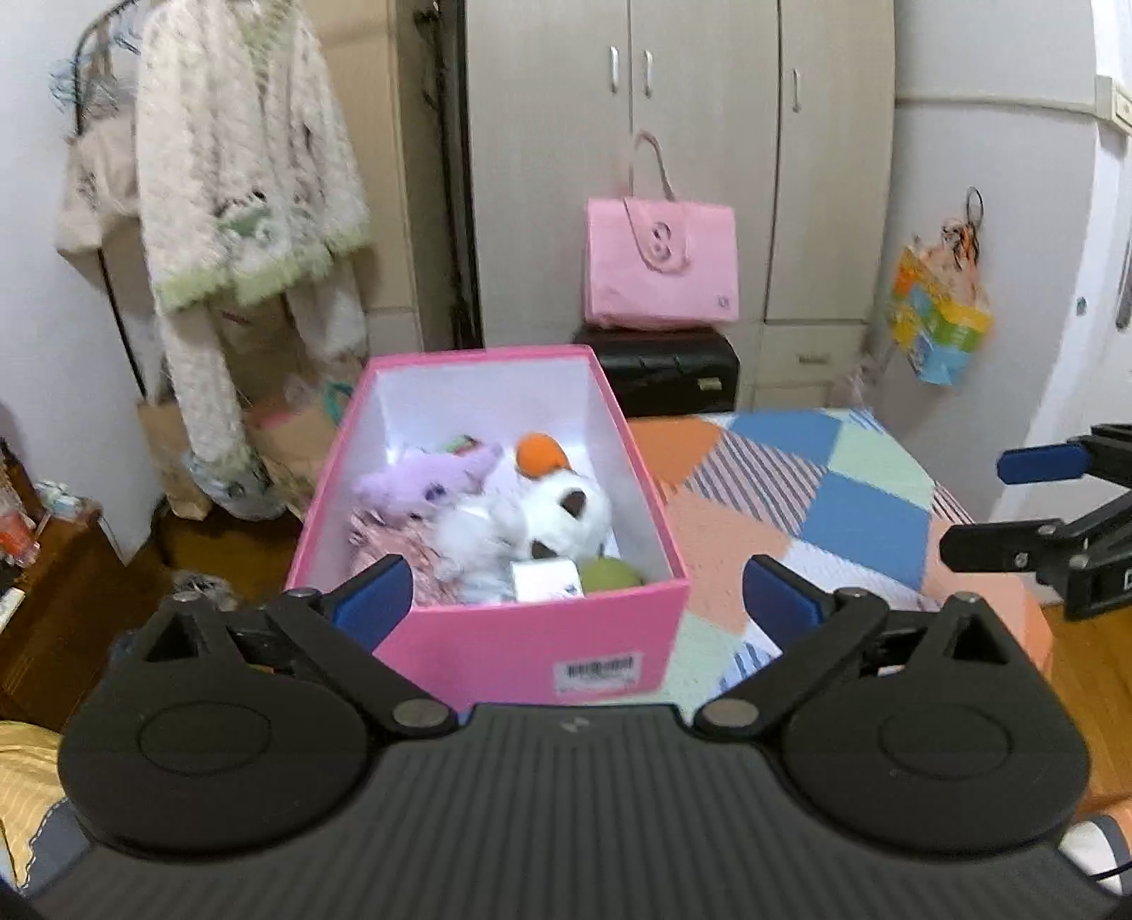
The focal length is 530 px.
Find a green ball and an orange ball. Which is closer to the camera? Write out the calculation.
Green ball: at (611, 572), depth ≈ 32.3 cm
Orange ball: at (540, 451), depth ≈ 47.0 cm
Compare the depths: 32.3 < 47.0
Answer: green ball
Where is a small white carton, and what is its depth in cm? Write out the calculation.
Pixel: (545, 579)
Edges: (513, 584), (578, 575)
Apparent size = √((578 - 513)² + (584 - 575)²) = 66 px
Actual size ≈ 4.1 cm
Depth = focal length · actual size / apparent size = 530 · 4.1 / 66 = 32.9 cm
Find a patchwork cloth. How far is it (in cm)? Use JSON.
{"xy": [813, 495], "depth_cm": 46.0}
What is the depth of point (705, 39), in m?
0.862
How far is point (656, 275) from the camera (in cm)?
102.4
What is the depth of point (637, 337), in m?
1.077
